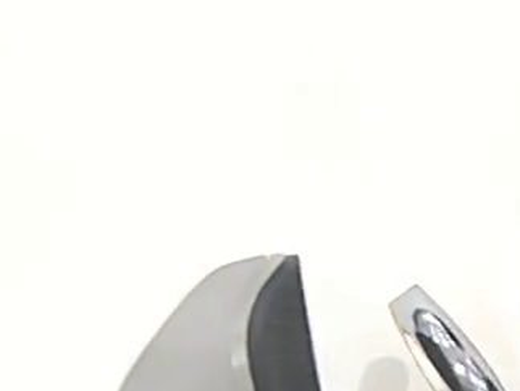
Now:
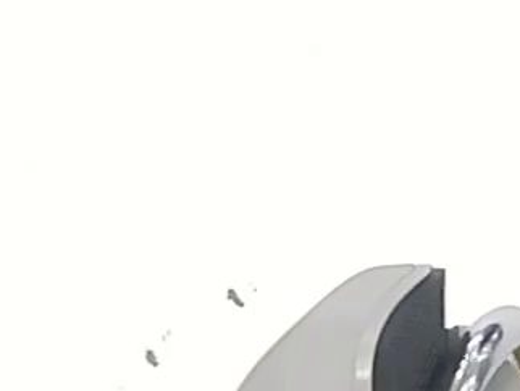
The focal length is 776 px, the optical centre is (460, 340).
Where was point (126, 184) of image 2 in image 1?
[152, 195]
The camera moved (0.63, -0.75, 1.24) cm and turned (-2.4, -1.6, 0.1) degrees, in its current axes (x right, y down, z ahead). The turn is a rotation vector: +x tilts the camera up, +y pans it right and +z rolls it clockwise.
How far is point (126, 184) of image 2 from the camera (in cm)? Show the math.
Match in image 1: (152, 195)
Lens distortion: small
Without the rotation = (152, 195) rotated by (2.4, 1.6, -0.1) degrees = (174, 163)
Parallax in x = 174 − 126 = 48 px
Pixels from centre = 174 − 460 = -286 px
Depth = (focal length × move right − pixels from centre × move ahead) ÷ parallax = (776 × 0.63 − (-286) × 1.24) ÷ 48 = (488.88 − (-354.64)) ÷ 48 = 843.52 ÷ 48 = 17.6 cm
